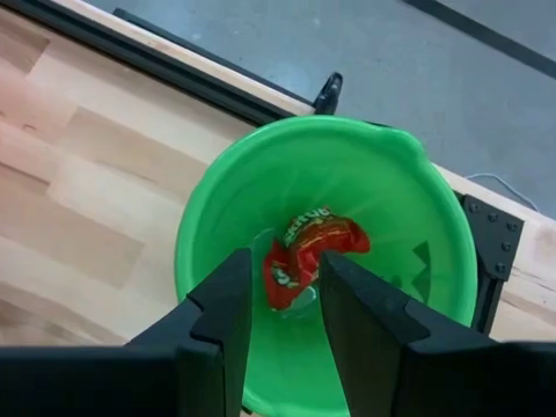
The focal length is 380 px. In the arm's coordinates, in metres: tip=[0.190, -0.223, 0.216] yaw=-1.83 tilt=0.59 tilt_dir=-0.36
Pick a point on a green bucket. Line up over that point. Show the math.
Green bucket: at (434, 261)
Spot straight below the gripper: (254, 286)
Offset right in the picture ≈ 0.107 m
Offset up in the picture ≈ 0.013 m
Picture right, in the arm's axes = (cos(yaw), sin(yaw)) = (cos(-1.83), sin(-1.83)) = (-0.256, -0.967)
Picture up, in the arm's axes = (-sin(yaw), cos(yaw)) = (0.967, -0.256)
Move = offset right * picture right + offset up * picture up = 0.107 * (-0.256, -0.967) + 0.013 * (0.967, -0.256) = (-0.015, -0.107) m
Target = tip + move = (0.190, -0.223) + (-0.015, -0.107) = (0.175, -0.330) m
Distance to move = sqrt((-0.015)^2 + (-0.107)^2) = 0.108 m
Lined up before the move (within 0.02 m)? 0.108 >= 0.02, so no
